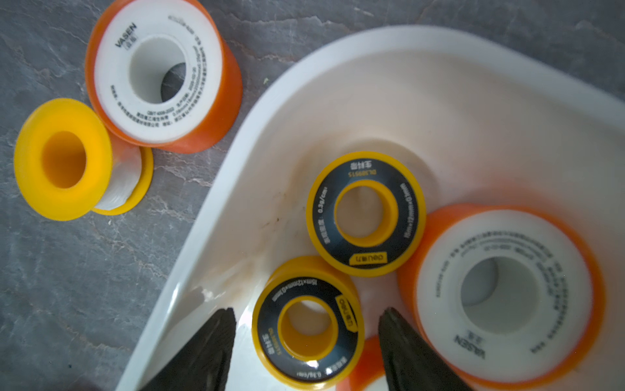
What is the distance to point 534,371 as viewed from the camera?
9.0 centimetres

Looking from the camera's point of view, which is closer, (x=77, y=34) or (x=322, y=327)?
(x=322, y=327)

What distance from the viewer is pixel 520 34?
11.3cm

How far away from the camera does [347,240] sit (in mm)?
102

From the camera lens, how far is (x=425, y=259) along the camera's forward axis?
0.093m

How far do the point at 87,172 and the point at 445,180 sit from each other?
181 millimetres

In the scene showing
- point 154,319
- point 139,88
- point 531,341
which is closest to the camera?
point 154,319

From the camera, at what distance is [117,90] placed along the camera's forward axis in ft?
0.359

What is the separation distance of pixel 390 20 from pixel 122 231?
19.4cm

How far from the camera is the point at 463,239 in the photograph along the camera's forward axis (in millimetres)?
92

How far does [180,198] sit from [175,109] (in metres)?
0.049

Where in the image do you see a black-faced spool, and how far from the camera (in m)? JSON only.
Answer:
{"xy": [270, 339], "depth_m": 0.106}

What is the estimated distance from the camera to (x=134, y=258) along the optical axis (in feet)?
0.441

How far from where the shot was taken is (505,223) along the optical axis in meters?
0.089

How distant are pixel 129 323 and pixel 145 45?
0.489ft

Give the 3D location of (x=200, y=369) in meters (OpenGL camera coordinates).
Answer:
(-0.033, -0.051, -0.068)

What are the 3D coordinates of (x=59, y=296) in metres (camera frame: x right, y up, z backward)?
(-0.158, -0.061, -0.140)
